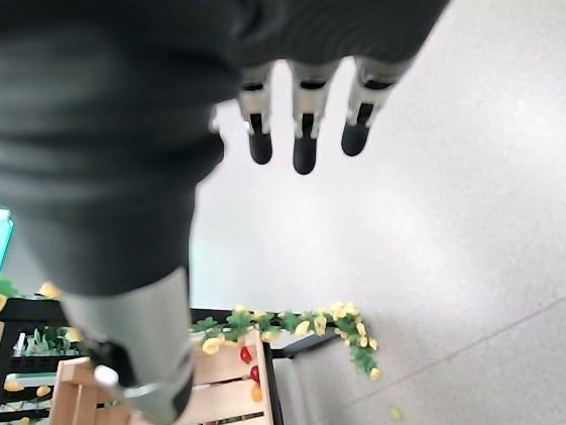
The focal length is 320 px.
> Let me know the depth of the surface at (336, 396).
approximately 29.9 inches
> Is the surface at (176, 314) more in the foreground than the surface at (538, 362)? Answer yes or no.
yes
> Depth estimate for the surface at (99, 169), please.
approximately 2.4 inches
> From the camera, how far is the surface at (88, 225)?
approximately 2.6 inches
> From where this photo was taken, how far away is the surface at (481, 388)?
approximately 21.9 inches
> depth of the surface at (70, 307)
approximately 3.3 inches
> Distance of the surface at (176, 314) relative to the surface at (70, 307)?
approximately 1.2 inches
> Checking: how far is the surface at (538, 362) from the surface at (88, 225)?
approximately 26.6 inches
